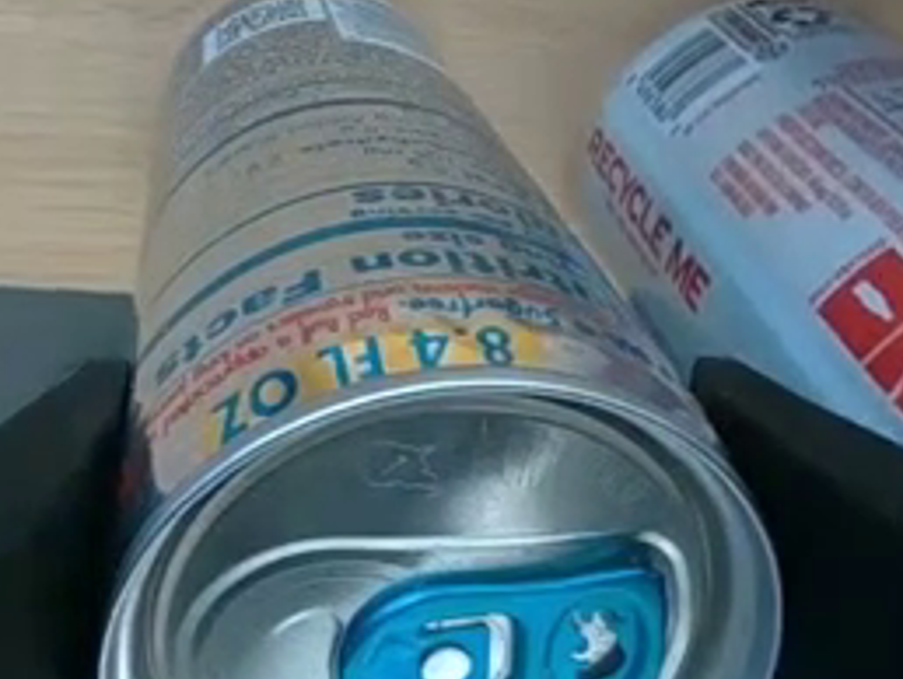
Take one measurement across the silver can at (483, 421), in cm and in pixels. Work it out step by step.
True span ≈ 4.2 cm
Edge pixels: (138, 421), (701, 421)
Apparent span = 701 - 138 = 563 px
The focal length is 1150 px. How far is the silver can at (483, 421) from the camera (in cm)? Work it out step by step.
Distance from the camera = focal length * true span / apparent span = 1150 * 4.2 / 563 = 8.6 cm
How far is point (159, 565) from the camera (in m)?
0.079
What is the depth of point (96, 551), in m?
0.085
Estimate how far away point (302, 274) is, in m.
0.091
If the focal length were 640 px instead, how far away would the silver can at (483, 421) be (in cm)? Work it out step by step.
Distance from the camera = focal length * true span / apparent span = 640 * 4.2 / 563 = 4.8 cm
